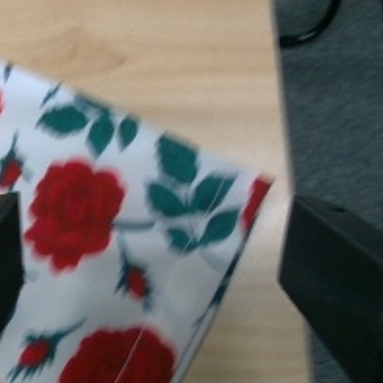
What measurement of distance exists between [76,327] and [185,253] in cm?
4.4

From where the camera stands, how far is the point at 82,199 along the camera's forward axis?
0.147 m

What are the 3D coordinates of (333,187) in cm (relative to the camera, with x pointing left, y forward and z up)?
(-28.2, 93.7, 0.7)

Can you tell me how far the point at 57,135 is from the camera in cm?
15.5

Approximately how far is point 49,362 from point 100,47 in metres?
0.124

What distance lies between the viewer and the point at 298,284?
0.326 ft

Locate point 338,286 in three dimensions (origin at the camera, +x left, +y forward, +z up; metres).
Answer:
(-0.027, 0.085, -0.018)

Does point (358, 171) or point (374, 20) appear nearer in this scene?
point (358, 171)

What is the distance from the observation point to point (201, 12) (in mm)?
186

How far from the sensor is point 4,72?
6.42 inches

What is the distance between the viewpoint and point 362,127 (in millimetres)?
999

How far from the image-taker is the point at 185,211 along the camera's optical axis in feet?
0.496

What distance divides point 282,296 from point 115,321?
0.181 feet

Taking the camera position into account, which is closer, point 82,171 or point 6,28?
point 82,171

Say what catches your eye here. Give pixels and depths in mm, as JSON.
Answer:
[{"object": "sleeve", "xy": [156, 234], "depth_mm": 146}]

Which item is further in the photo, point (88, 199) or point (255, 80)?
point (255, 80)

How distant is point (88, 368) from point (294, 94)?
95.9 cm

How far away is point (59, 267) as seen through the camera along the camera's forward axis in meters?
0.137
